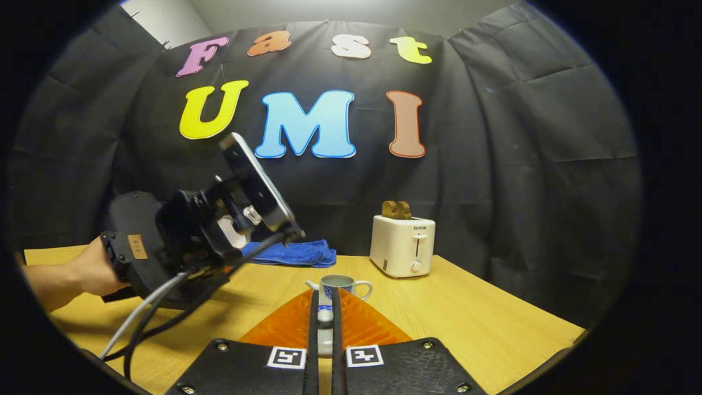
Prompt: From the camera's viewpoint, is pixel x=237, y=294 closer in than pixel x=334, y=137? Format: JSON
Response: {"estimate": true}

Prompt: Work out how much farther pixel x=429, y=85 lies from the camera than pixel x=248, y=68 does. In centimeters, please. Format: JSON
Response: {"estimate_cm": 10.6}

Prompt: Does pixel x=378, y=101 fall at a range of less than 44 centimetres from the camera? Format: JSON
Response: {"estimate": false}

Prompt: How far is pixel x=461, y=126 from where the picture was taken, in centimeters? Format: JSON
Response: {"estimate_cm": 76.8}

